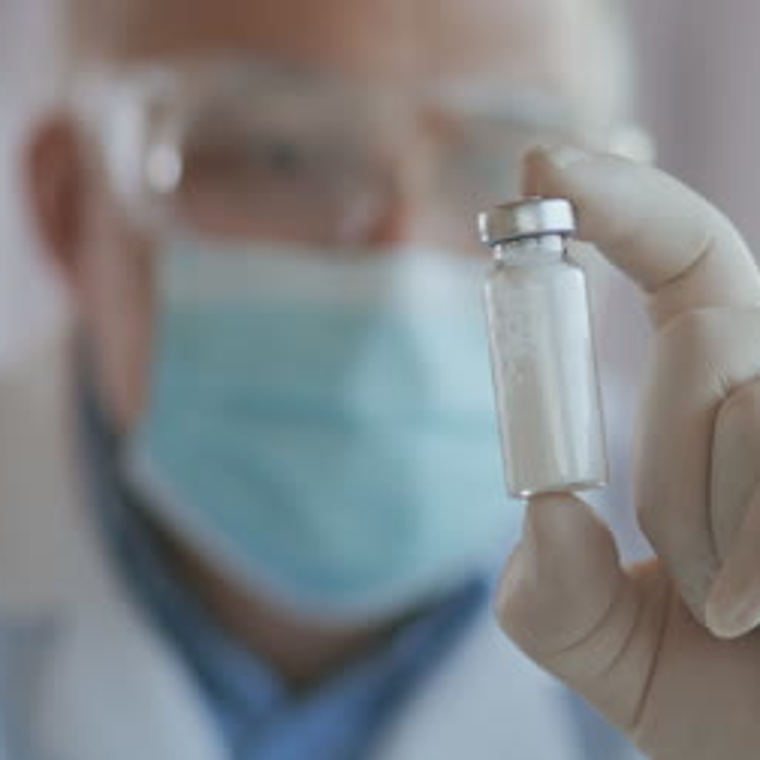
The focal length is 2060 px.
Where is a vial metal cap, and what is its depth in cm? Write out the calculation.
Position in the image: (526, 221)
Opposite edges: (481, 227), (571, 212)
Size in pixels = sqrt((571 - 481)^2 + (227 - 212)^2) = 91 px
True size ≈ 1.7 cm
Depth = focal length * true size / size in pixels = 2060 * 1.7 / 91 = 38.5 cm
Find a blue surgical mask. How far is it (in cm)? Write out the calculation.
Position in the image: (324, 423)
Opposite edges: (179, 242), (450, 586)
Size in pixels = sqrt((450 - 179)^2 + (586 - 242)^2) = 438 px
True size ≈ 14.7 cm
Depth = focal length * true size / size in pixels = 2060 * 14.7 / 438 = 69.1 cm
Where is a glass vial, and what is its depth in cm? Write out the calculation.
Position in the image: (541, 351)
Opposite edges: (526, 200), (559, 490)
Size in pixels = sqrt((559 - 526)^2 + (490 - 200)^2) = 292 px
True size ≈ 5.6 cm
Depth = focal length * true size / size in pixels = 2060 * 5.6 / 292 = 39.5 cm
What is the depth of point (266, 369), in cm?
68.8
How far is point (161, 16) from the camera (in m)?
0.744
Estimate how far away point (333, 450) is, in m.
0.685
